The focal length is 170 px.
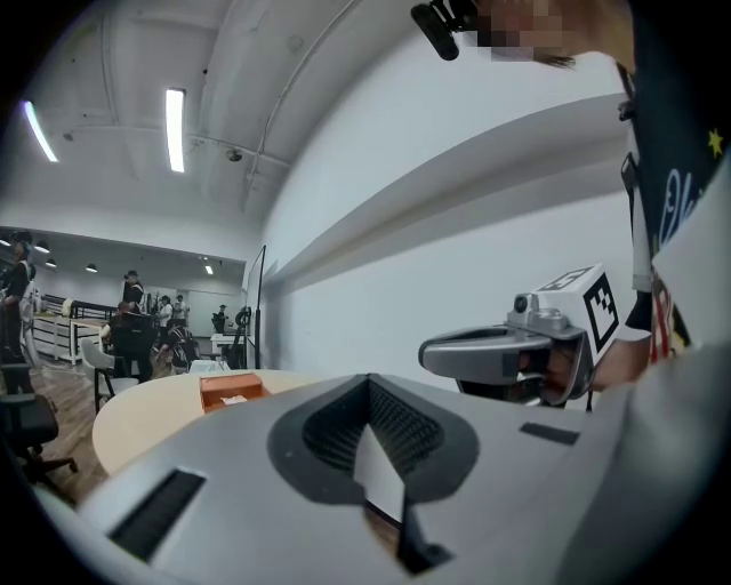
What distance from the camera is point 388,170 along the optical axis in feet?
1.642

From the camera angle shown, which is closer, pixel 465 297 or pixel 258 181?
pixel 465 297

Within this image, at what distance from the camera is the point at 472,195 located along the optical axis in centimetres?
46.2

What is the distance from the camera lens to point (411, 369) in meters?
0.570

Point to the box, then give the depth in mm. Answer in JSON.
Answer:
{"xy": [227, 391], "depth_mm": 497}

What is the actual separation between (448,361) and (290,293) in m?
1.637

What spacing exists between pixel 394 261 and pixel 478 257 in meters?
0.315

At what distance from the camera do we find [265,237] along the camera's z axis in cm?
246.7

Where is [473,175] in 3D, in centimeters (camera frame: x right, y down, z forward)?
(34.3, -36.7, 42.8)

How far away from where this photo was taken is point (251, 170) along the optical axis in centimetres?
188.7

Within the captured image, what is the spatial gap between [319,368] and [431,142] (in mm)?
1236

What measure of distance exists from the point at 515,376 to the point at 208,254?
3885 mm

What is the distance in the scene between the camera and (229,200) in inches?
107.37

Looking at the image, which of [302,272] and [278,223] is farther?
[278,223]

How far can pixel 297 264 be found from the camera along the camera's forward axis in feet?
4.081

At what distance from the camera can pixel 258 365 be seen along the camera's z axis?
4.044 ft

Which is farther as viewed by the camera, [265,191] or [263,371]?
[265,191]

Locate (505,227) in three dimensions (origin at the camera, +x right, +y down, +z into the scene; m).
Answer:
(0.399, -0.181, 0.391)
